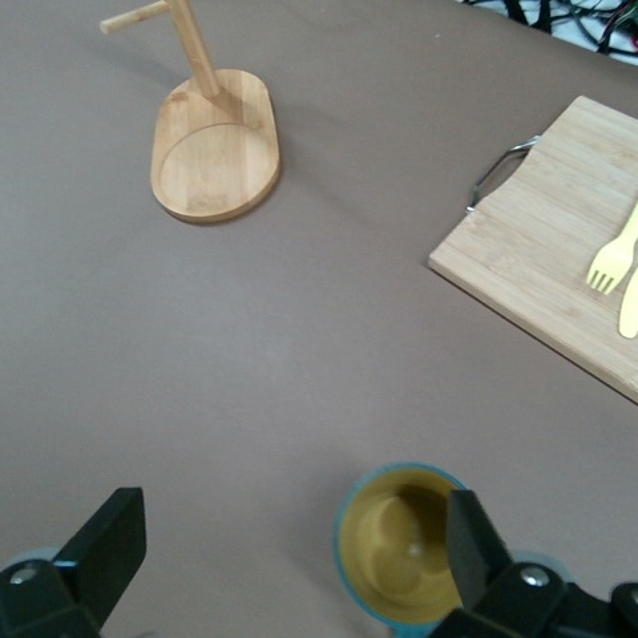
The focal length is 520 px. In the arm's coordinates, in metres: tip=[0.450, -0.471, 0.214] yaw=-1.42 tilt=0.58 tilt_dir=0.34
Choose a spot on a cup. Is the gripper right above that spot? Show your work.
Cup: at (391, 519)
Where the gripper would land: (342, 550)
Error right in the picture ≈ 0.028 m
Error up in the picture ≈ 0.017 m
Picture right, in the arm's axes = (cos(yaw), sin(yaw)) = (cos(-1.42), sin(-1.42)) = (0.150, -0.989)
Picture up, in the arm's axes = (-sin(yaw), cos(yaw)) = (0.989, 0.150)
Move = error right × picture right + error up × picture up = 0.028 × (0.150, -0.989) + 0.017 × (0.989, 0.150) = (0.021, -0.025) m
New position = tip + move = (0.450, -0.471) + (0.021, -0.025) = (0.471, -0.496) m
Length of the move = √(0.021² + (-0.025)²) = 0.033 m
Lined up (within 0.02 m)? 0.033 ≥ 0.02, so no
